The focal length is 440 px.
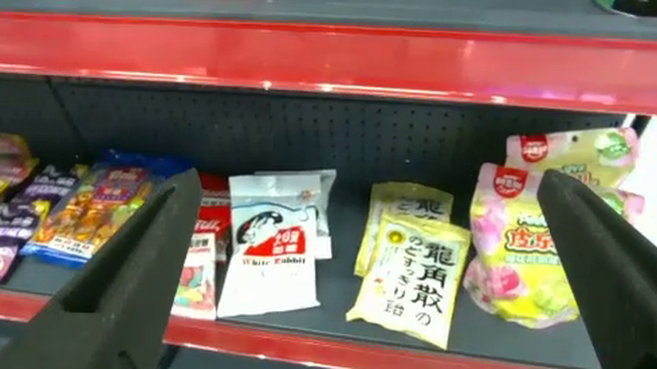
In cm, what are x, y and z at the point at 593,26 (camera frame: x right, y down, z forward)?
(15.3, -9.1, 25.6)

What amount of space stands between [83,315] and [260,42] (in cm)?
23.1

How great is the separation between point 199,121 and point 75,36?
0.446 m

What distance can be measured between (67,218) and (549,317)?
72.3 cm

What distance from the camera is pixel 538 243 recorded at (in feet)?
1.673

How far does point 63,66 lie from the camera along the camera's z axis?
31.1 centimetres

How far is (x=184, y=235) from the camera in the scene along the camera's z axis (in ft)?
0.372

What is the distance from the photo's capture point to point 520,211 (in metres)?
0.505

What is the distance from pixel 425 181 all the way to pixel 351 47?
50.9 cm

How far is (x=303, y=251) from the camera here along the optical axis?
24.74 inches

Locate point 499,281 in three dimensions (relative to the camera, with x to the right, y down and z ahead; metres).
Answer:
(0.214, 0.121, 0.543)

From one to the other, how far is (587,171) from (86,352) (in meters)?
0.603

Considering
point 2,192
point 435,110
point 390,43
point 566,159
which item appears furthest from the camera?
point 2,192

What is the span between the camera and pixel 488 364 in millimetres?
544

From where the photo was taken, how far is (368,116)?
68.3 cm

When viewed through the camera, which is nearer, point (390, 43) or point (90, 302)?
point (90, 302)

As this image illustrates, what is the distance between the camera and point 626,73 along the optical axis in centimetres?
25.3

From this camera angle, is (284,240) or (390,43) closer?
(390,43)

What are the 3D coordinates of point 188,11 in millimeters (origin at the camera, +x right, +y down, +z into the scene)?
(-90, -111, 289)

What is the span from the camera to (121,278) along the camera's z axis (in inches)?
3.37

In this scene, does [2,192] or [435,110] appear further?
[2,192]

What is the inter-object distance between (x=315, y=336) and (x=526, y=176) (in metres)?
0.328

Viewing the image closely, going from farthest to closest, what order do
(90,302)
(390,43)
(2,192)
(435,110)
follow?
1. (2,192)
2. (435,110)
3. (390,43)
4. (90,302)
